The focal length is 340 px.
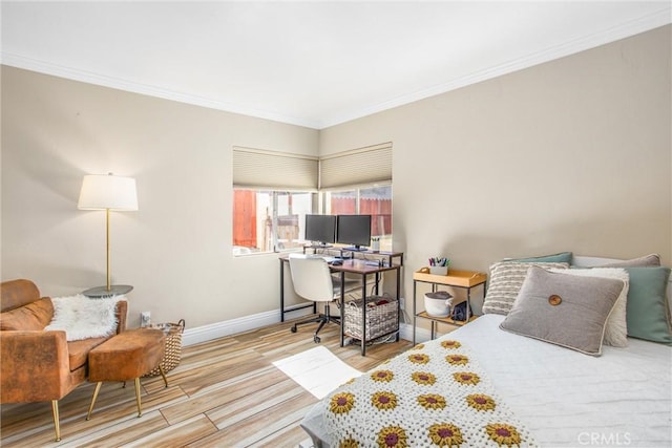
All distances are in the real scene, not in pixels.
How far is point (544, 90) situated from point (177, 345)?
3554mm

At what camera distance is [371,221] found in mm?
3631

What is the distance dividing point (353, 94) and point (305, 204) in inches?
64.1

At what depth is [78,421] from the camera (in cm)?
216

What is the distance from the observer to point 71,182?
110 inches

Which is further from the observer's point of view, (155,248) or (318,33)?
(155,248)

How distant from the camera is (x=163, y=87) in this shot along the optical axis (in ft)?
10.4

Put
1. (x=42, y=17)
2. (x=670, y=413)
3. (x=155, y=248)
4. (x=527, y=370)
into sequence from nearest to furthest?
1. (x=670, y=413)
2. (x=527, y=370)
3. (x=42, y=17)
4. (x=155, y=248)

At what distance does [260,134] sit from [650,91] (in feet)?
11.0

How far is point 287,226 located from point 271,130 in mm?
1196

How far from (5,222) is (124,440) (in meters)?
1.83

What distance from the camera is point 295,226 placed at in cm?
448

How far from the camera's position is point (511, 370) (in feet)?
4.77

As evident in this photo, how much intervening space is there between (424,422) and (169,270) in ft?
9.52

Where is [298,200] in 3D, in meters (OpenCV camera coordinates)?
(-0.49, -0.30, 4.50)

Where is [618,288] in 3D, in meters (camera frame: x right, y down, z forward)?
(1.42, 0.32, 1.71)

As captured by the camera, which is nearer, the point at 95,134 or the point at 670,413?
the point at 670,413

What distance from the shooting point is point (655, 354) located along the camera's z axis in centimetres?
160

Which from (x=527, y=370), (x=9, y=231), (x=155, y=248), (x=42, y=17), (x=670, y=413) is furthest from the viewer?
(x=155, y=248)

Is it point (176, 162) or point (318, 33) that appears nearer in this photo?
point (318, 33)

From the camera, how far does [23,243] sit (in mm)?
2588

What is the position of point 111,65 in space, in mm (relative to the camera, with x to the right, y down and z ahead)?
(-1784, -1262, 2719)

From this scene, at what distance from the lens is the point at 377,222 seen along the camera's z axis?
154 inches
